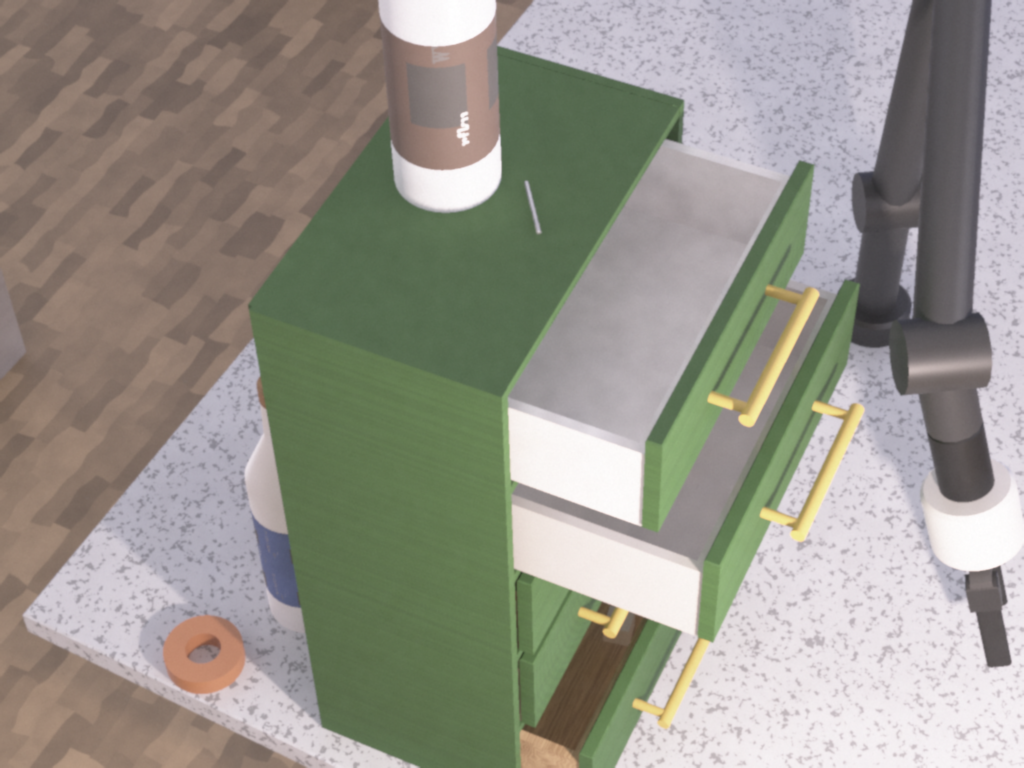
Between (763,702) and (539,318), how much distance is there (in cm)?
56.8

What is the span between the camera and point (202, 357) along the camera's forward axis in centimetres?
302.7

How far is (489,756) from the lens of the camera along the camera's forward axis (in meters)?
1.682

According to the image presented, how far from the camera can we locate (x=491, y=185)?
1436 mm

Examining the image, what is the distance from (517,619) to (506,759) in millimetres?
186

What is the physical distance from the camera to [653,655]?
173.6 centimetres

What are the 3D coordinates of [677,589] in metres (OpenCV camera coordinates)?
(0.114, 0.142, 1.417)

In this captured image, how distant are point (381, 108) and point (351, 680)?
5.985ft

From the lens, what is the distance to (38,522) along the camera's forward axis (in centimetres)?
283.4

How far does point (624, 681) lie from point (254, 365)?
57.5 centimetres

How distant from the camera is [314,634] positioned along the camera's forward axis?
5.458 feet

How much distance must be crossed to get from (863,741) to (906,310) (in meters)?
0.480

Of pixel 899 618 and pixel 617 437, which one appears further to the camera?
pixel 899 618

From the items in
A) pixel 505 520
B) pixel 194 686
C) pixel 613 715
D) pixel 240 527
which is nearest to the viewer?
pixel 505 520

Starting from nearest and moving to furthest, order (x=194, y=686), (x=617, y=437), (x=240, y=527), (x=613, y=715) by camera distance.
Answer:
(x=617, y=437), (x=613, y=715), (x=194, y=686), (x=240, y=527)

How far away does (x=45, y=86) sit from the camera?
11.252 feet

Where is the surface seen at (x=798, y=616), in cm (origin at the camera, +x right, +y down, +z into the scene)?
(25.8, 20.9, 184.5)

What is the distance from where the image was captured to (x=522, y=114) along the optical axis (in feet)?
4.910

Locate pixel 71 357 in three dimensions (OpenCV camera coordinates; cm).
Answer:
(-65.2, -3.9, 303.2)

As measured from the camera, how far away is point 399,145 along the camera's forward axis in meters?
1.405

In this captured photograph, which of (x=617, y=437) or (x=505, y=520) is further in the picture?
(x=505, y=520)

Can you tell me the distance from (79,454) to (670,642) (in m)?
1.358
